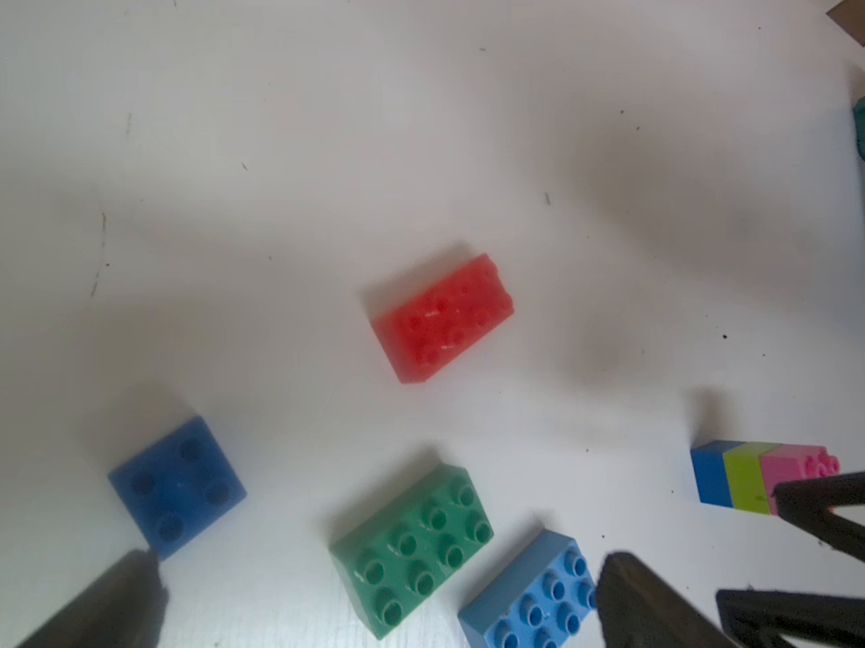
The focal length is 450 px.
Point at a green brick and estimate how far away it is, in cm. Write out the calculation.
Pixel: (398, 555)
Edge pixels: (351, 596), (479, 500)
Apparent size = √((479 - 351)² + (596 - 500)²) = 160 px
Real size ≈ 6.4 cm
Distance from the camera = focal length · real size / apparent size = 450 · 6.4 / 160 = 18.0 cm
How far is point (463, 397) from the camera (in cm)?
22.2
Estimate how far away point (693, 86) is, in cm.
35.6
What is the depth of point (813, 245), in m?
0.40
